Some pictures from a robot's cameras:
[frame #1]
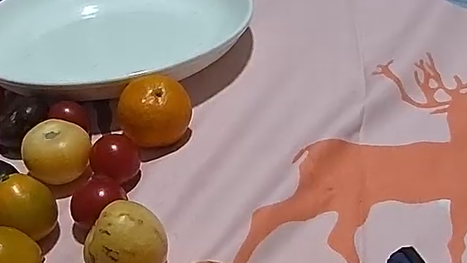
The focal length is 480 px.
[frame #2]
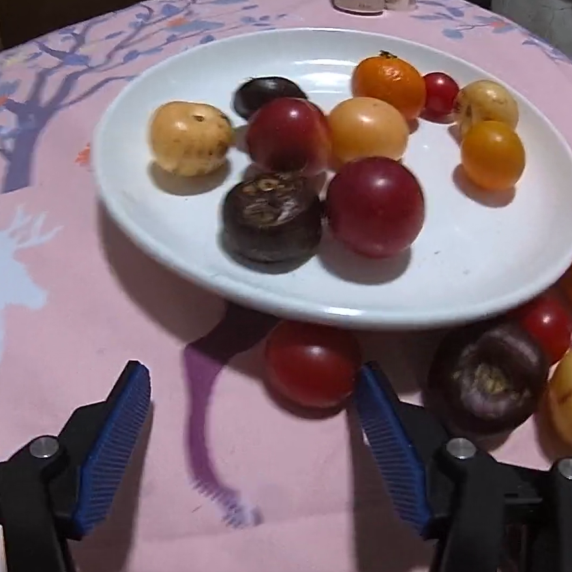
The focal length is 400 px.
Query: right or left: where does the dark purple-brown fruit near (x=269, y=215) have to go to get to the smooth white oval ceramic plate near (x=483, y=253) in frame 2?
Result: right
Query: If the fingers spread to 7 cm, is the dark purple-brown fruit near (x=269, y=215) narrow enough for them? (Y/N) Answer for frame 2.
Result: Y
